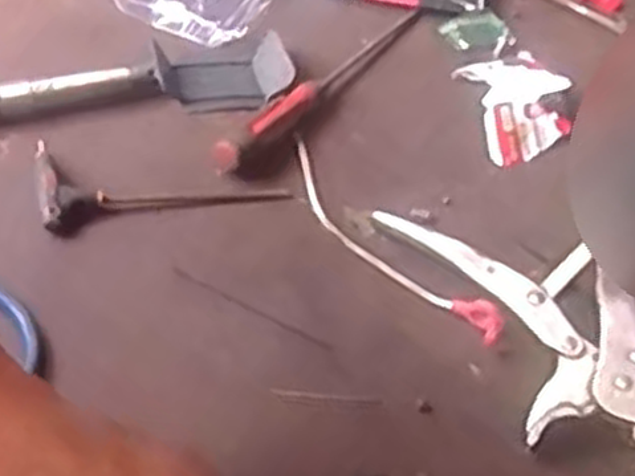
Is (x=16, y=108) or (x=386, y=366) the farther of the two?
(x=16, y=108)

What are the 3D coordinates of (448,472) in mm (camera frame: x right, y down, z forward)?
(64, 120, 518)

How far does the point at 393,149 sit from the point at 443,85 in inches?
3.63

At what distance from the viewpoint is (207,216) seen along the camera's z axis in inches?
23.93

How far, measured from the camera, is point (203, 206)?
0.615 meters

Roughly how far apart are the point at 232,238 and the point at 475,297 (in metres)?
0.149

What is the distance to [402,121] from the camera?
71.7 centimetres

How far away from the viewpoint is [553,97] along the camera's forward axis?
0.722 metres

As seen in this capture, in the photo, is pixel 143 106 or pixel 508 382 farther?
pixel 143 106

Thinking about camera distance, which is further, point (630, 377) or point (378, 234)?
point (378, 234)

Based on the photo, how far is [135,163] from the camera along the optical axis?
2.085ft

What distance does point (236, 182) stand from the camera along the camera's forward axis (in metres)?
0.639

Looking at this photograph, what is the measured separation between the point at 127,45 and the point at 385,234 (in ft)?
0.822

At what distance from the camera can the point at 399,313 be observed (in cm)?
58.5

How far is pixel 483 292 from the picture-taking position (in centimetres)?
58.2

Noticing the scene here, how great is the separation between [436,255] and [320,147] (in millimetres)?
130

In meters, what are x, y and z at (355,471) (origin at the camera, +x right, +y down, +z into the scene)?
(0.017, 0.121, 0.513)

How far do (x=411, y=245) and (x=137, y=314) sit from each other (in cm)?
17.8

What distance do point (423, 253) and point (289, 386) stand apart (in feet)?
0.424

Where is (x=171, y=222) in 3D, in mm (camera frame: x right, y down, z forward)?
(-96, -11, 603)

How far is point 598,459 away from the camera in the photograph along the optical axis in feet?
1.743
